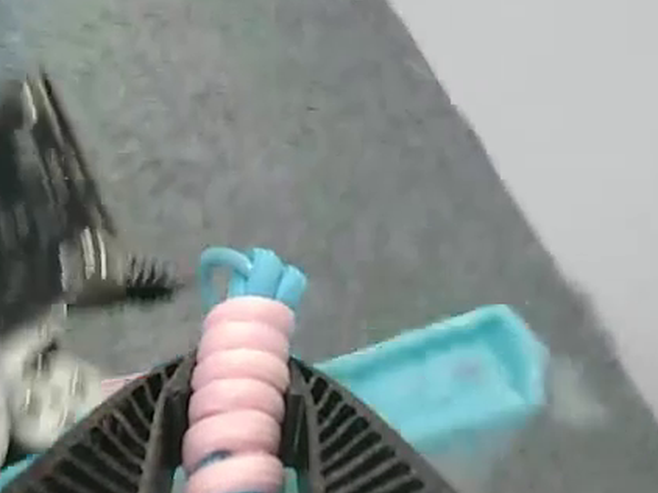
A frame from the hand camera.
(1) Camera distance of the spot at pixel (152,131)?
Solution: I'd estimate 0.448 m.
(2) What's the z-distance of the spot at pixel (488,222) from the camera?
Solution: About 0.513 m from the camera.
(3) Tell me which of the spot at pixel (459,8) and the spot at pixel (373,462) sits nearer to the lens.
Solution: Going with the spot at pixel (373,462).
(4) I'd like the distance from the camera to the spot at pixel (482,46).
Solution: Depth: 0.535 m.
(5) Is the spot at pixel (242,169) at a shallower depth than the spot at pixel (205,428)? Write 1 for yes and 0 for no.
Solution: 0
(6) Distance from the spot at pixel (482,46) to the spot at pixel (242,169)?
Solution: My estimate is 0.211 m.
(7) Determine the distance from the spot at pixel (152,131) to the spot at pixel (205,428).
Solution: Looks like 0.362 m.
